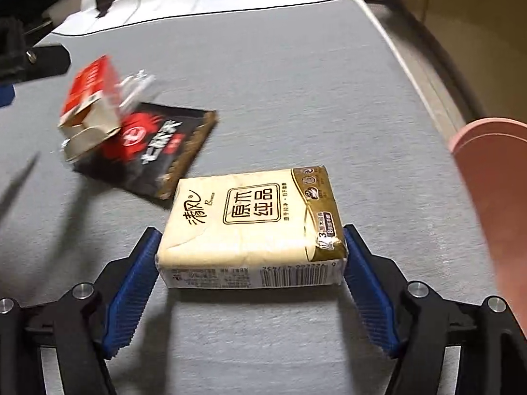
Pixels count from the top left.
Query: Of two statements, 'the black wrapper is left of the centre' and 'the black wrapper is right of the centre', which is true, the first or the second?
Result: the first
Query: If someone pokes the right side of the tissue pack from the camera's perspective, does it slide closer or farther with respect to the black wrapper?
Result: closer
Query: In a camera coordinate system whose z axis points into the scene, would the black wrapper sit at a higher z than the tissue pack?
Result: yes
